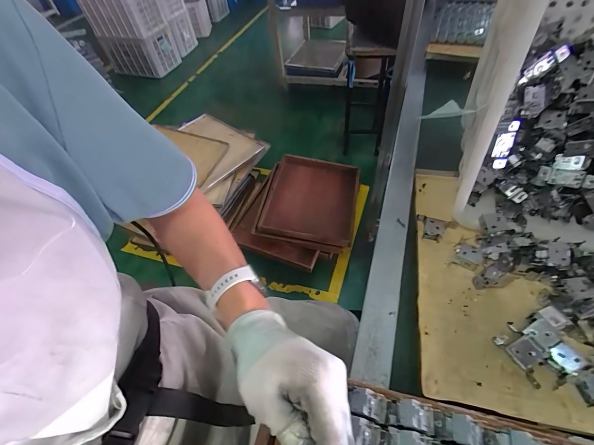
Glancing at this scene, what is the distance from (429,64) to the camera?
884 millimetres

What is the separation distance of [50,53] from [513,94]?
1.739 ft

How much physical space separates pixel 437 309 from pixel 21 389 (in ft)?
1.465

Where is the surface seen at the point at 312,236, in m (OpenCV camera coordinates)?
(0.065, 0.057, 1.179)

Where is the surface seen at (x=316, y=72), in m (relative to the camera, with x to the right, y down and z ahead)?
(0.134, -1.026, 2.024)

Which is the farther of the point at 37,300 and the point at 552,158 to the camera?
the point at 552,158

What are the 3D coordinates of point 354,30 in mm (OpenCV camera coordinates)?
(248, -817, 1259)

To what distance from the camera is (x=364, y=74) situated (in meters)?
1.793

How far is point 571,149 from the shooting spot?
1.450 ft

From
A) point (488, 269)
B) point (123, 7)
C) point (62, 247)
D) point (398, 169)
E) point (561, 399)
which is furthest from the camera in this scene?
point (123, 7)

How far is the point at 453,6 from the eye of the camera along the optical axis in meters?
1.151

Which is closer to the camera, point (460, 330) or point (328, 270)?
point (460, 330)

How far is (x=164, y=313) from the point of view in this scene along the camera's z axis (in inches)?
14.94

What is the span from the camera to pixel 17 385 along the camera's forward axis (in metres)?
0.192

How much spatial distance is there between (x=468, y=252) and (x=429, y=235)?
0.069 m

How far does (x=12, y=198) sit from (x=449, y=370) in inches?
17.91

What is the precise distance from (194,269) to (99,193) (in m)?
0.126

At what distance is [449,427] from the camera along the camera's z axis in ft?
0.899

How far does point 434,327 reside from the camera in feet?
1.327

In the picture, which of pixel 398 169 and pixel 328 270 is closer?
pixel 398 169

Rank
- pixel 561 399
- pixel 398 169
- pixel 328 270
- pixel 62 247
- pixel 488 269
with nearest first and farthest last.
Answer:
pixel 62 247 → pixel 561 399 → pixel 488 269 → pixel 398 169 → pixel 328 270

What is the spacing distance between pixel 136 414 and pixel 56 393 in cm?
8.8

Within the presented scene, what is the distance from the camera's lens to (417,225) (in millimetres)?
523
